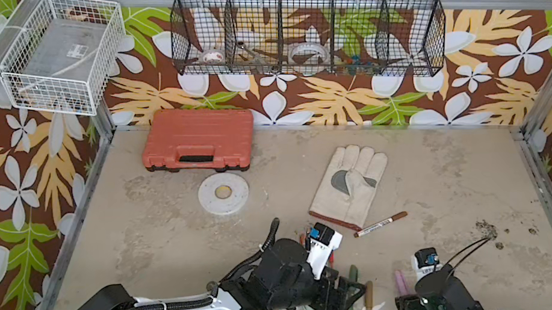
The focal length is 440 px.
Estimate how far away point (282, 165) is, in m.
1.154
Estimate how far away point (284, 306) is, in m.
0.724
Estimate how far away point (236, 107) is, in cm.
120.9
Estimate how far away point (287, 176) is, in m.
1.122
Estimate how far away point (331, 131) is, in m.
1.268
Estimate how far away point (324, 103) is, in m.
1.212
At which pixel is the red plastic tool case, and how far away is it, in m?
(179, 139), 1.160 m
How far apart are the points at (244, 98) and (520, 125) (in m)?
0.784
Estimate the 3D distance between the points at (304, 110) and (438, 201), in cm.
43.4
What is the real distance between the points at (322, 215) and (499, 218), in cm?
42.1
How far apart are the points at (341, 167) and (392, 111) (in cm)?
24.3
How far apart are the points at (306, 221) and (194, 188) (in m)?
0.295
